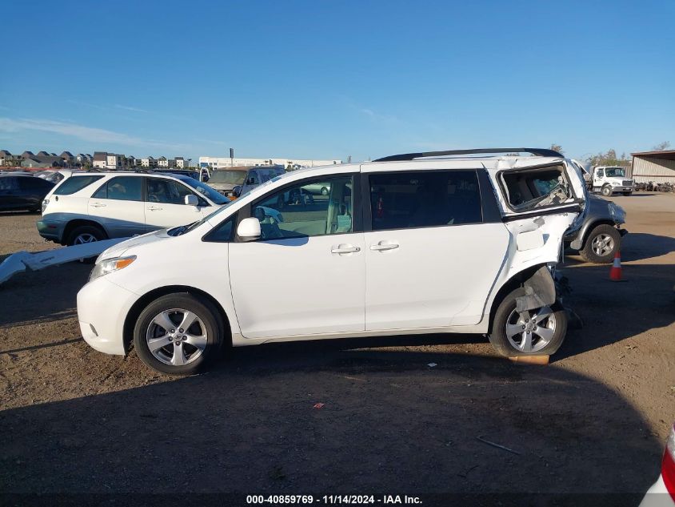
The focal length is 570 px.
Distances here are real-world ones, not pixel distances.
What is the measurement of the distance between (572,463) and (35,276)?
897cm

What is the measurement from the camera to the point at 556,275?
6053mm

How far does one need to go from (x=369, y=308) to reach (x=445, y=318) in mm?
749

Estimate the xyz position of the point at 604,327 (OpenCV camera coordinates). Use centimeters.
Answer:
(318, 88, 678)

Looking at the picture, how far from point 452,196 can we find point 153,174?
25.0ft

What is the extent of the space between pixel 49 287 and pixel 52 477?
237 inches

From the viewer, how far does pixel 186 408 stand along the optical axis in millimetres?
4517

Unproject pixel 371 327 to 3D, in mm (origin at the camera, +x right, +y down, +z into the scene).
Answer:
(315, 690, 5269)

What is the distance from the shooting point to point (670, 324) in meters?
6.93

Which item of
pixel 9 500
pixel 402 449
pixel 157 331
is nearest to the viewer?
pixel 9 500

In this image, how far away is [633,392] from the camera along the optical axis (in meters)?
4.85

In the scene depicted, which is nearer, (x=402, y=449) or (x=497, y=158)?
(x=402, y=449)

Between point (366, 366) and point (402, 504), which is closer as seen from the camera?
point (402, 504)

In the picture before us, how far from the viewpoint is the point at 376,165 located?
546 centimetres

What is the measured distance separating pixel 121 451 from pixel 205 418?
0.67 meters

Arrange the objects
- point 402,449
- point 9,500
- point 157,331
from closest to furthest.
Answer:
point 9,500
point 402,449
point 157,331

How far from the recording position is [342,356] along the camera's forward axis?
18.9 ft

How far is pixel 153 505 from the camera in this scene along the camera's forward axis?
3223 millimetres

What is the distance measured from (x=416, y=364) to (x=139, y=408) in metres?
2.53

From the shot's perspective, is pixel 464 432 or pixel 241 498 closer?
pixel 241 498

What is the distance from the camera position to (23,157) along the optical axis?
72466 millimetres

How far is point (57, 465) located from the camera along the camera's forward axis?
3662mm

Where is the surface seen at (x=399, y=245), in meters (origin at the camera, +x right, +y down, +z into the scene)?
(0.57, -0.07, 5.20)
